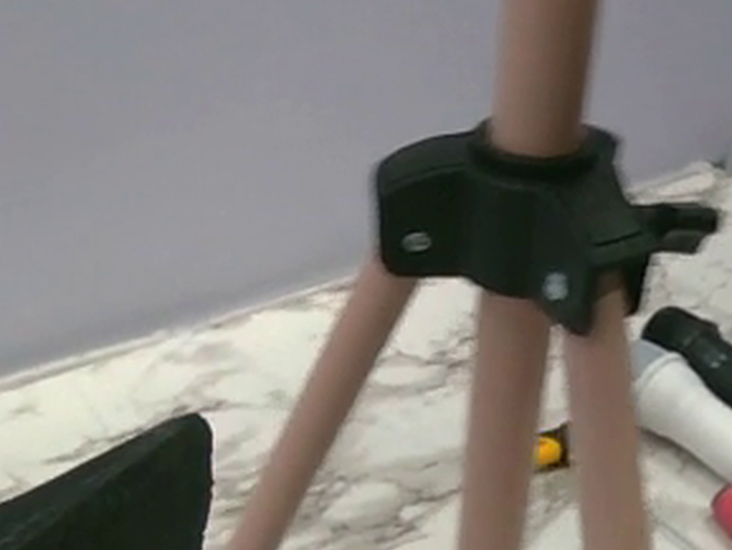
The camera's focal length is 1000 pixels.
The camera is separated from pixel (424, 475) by 55.9 cm.
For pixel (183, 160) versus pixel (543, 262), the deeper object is pixel (183, 160).
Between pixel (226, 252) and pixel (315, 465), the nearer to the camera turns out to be pixel (315, 465).
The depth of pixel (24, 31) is 56.2 cm.
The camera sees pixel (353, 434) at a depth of 59.0 cm.
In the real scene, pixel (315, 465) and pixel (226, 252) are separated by 44.8 cm, point to point.
